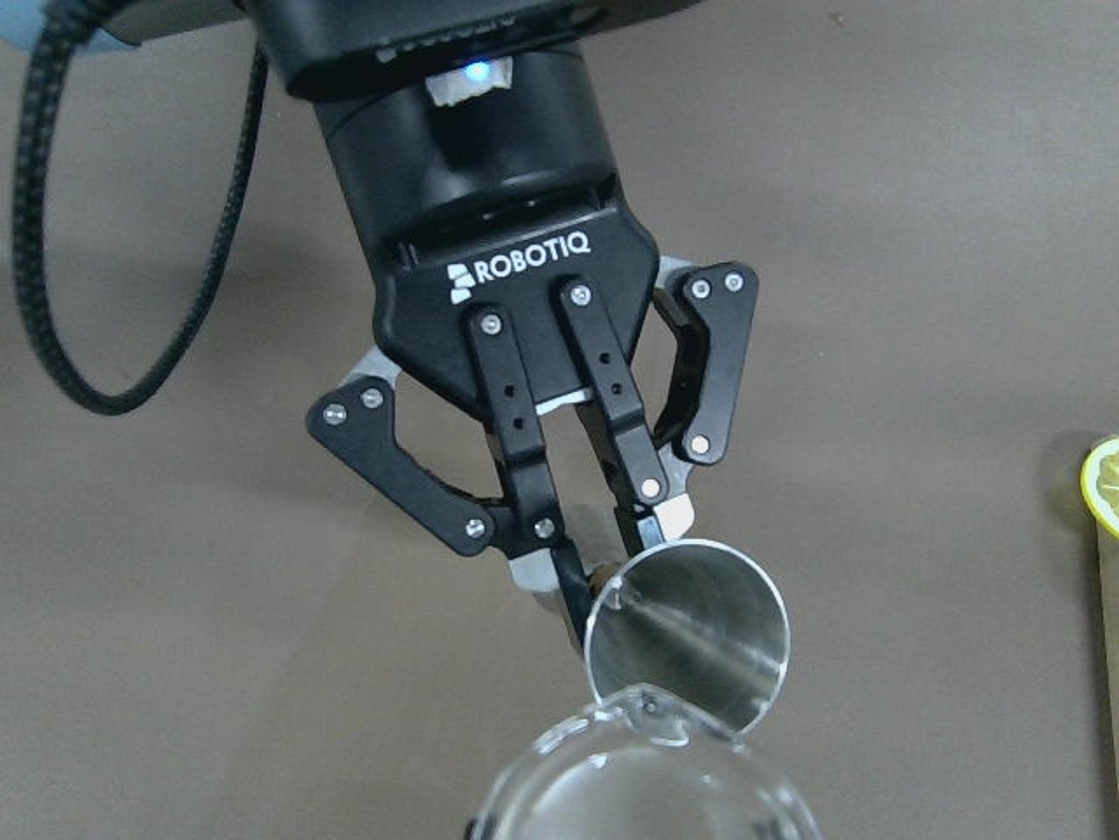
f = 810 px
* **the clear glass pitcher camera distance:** 13.6 centimeters
